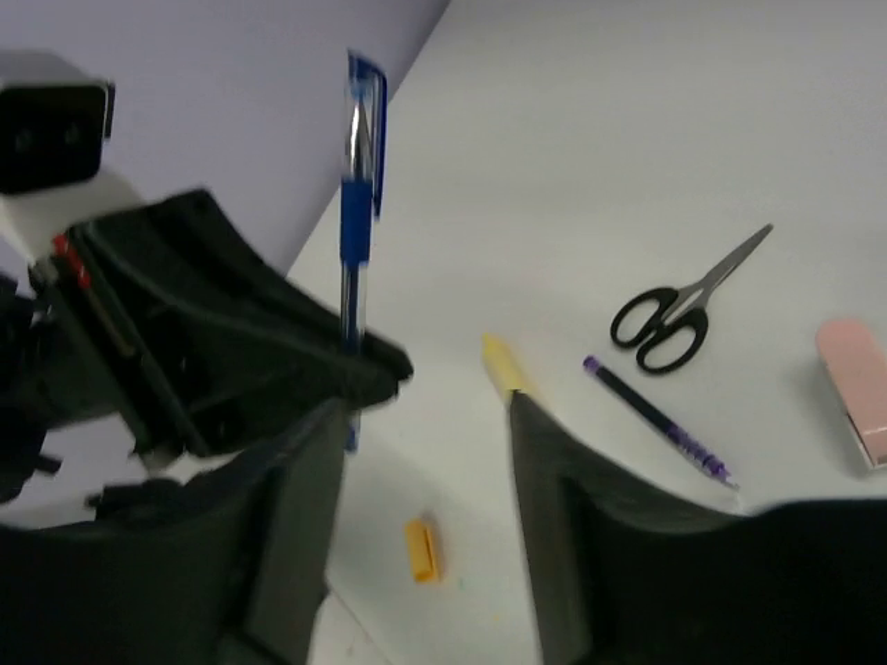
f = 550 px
> For a narrow frame that holds only half the photo, left or right, which half should go in so the scissors is excluded?
left
> Would the scissors survive a crop that discards everything to the right of the gripper?
no
